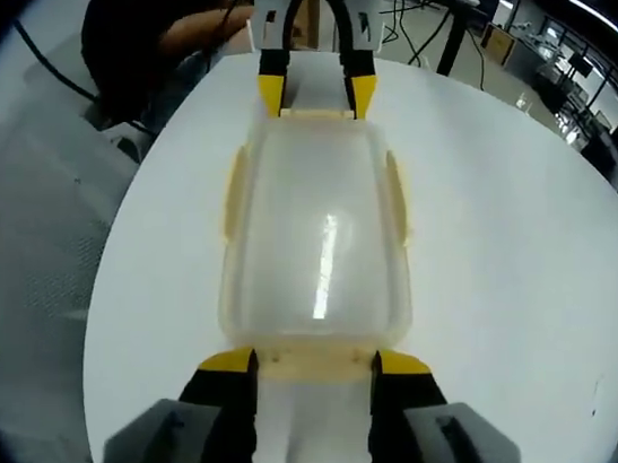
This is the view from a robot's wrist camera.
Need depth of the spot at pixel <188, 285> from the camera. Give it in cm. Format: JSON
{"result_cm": 13.9}
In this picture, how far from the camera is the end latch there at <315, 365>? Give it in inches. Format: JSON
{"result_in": 4.2}
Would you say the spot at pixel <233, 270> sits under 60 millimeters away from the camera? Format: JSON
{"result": false}
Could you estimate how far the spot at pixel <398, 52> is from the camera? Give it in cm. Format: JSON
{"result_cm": 169.6}
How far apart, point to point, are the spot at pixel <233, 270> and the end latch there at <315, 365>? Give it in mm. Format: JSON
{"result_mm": 75}
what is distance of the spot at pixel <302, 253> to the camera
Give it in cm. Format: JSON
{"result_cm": 14.7}
